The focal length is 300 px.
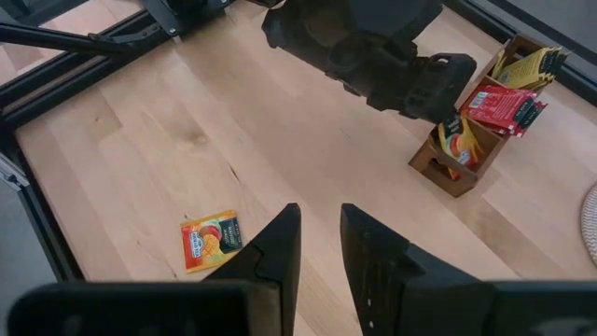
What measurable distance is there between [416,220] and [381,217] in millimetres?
45

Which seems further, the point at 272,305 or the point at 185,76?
the point at 185,76

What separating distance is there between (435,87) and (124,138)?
439 millimetres

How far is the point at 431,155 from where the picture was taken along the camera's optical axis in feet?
1.25

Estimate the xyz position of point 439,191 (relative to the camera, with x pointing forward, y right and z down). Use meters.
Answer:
(0.412, 0.194, 0.035)

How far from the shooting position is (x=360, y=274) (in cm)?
8.7

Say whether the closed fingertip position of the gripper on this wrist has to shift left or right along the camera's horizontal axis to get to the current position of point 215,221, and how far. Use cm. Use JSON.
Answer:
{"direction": "left", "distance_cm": 12.1}

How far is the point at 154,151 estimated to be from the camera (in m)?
0.45

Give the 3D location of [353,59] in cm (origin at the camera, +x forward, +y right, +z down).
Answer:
(25.9, 4.7, -9.1)

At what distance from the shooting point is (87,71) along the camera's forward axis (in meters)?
0.50

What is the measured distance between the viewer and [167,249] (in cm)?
39.8

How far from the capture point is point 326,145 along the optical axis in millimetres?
446

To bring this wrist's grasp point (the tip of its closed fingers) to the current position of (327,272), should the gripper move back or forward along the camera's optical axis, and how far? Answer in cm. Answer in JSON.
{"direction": "forward", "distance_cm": 26.9}

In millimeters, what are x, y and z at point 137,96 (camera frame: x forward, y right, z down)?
(494, -262, -114)

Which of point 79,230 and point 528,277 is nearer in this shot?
point 528,277

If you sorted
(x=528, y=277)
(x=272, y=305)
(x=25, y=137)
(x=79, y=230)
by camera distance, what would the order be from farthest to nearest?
(x=25, y=137), (x=79, y=230), (x=528, y=277), (x=272, y=305)

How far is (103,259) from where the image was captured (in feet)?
1.31

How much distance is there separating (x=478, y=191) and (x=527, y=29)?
30.2 cm

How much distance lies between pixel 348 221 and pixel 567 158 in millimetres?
486

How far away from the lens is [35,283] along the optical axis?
1.298 feet

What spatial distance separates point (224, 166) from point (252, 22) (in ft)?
0.92

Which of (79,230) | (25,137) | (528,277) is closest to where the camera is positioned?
(528,277)

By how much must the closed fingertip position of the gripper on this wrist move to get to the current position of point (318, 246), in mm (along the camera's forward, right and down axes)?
(282, 16, 85)

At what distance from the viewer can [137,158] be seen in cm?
45.2

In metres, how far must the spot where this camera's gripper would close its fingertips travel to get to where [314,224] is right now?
0.30

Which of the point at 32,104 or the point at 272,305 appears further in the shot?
the point at 32,104

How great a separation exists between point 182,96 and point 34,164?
24.4cm
